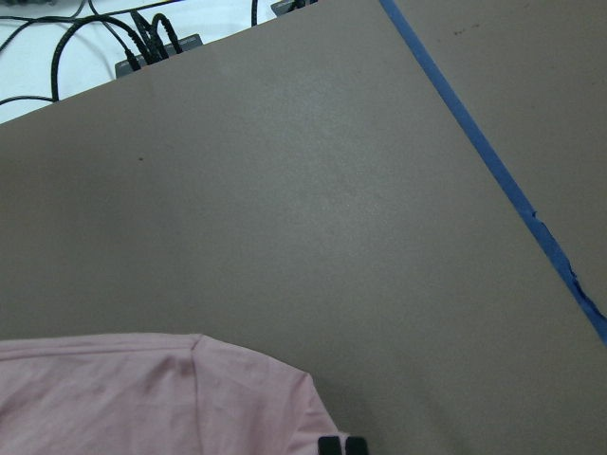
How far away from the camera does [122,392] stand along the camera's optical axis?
0.25 metres

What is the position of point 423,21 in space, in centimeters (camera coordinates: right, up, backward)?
(9.1, 15.7, -33.6)

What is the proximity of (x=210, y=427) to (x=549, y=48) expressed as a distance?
1.111 ft

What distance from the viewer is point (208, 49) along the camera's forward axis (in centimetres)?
34.1

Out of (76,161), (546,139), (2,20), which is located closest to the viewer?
(546,139)

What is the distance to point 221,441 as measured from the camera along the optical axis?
0.23 metres

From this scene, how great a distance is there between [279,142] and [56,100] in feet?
0.69

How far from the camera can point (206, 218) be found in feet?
0.94

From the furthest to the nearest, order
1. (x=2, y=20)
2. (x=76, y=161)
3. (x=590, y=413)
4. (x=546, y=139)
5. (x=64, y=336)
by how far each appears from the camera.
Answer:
(x=2, y=20), (x=76, y=161), (x=546, y=139), (x=64, y=336), (x=590, y=413)

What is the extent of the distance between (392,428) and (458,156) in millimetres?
173

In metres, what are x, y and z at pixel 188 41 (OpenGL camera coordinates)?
(-0.122, 0.193, -0.458)

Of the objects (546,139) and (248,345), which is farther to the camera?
(546,139)

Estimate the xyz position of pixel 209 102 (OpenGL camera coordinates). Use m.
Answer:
(-0.070, 0.091, -0.322)

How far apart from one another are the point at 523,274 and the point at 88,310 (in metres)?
0.26

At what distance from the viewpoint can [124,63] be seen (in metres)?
0.45

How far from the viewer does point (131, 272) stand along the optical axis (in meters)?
0.28

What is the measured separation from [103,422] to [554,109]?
1.123 ft

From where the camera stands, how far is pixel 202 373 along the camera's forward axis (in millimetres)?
246

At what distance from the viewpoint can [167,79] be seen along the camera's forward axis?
33.4 cm

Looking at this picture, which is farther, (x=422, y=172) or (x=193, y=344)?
(x=422, y=172)

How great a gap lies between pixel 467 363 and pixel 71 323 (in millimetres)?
233

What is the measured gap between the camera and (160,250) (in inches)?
11.02

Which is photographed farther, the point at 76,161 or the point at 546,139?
the point at 76,161
